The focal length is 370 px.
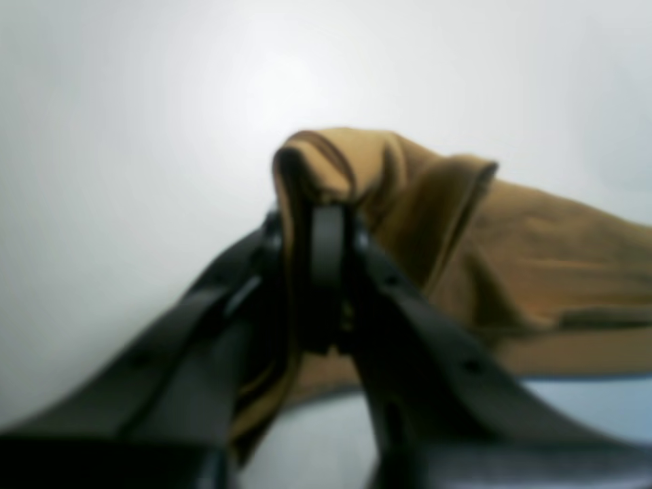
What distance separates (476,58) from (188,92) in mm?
188

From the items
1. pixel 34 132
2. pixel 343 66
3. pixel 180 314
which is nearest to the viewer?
pixel 180 314

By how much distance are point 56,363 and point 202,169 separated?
0.115m

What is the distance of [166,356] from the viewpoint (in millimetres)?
63

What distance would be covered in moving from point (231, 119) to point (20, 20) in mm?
102

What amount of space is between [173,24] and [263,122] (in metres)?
0.064

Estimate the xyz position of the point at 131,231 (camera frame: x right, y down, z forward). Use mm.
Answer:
(-95, -6, 174)

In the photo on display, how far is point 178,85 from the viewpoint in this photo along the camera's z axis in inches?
7.22

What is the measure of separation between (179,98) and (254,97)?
3.9cm

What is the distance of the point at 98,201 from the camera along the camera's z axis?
16.8cm

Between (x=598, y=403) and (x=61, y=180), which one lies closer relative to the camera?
(x=61, y=180)

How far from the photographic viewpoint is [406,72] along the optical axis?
23.3 centimetres

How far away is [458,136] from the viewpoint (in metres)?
0.245

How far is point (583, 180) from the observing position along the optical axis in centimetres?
29.0

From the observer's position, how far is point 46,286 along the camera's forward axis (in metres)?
0.162

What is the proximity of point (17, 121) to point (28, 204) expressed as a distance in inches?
1.47

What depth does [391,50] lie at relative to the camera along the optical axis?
229 mm

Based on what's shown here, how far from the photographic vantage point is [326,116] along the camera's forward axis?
213 mm

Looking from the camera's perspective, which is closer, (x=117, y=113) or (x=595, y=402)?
(x=117, y=113)

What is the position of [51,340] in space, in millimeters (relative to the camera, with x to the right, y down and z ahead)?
(-127, 45, 163)

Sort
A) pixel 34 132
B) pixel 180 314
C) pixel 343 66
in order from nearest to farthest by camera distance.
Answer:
pixel 180 314
pixel 34 132
pixel 343 66

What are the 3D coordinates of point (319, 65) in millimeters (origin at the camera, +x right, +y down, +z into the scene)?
(-4, -103, 214)

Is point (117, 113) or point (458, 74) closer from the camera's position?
point (117, 113)
